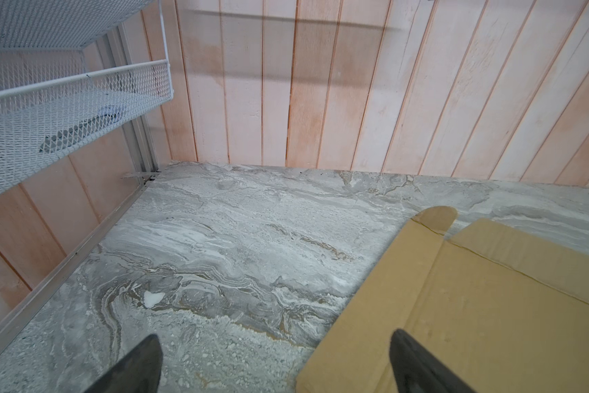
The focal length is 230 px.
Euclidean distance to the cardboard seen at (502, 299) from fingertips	30 cm
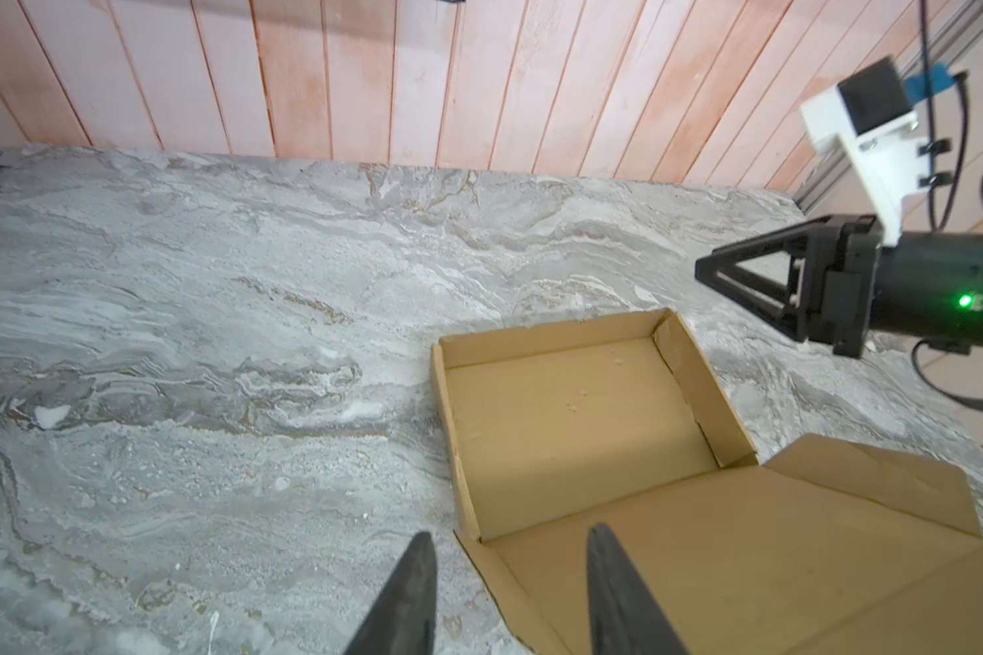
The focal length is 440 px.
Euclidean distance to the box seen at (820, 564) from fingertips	26 cm
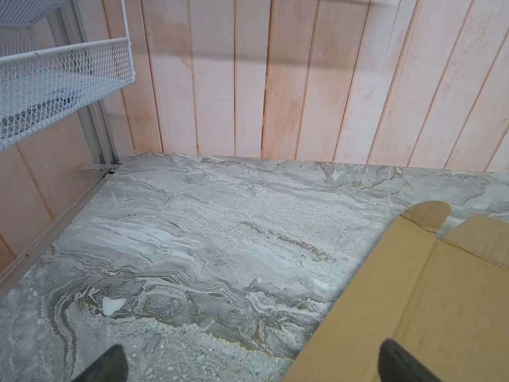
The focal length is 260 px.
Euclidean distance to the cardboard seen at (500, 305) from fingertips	30 cm
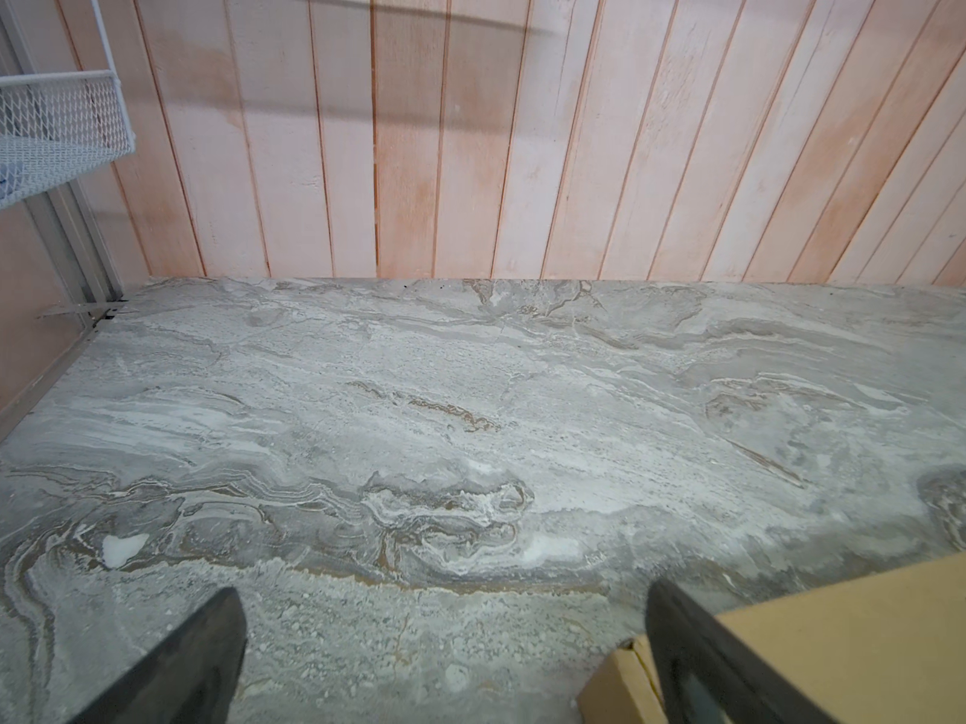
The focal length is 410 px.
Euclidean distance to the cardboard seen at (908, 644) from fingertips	20 cm
